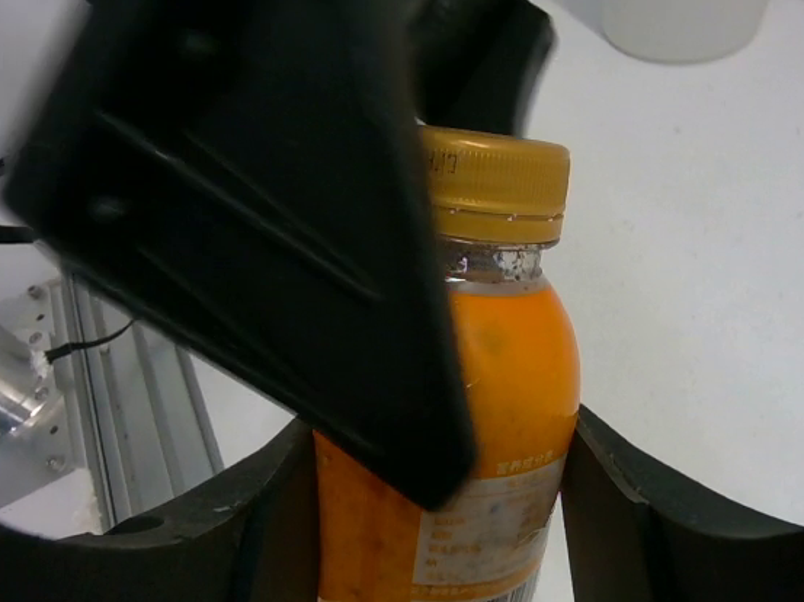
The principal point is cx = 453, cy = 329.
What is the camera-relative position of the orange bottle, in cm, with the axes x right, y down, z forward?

[-0.6, 5.3, 11.6]

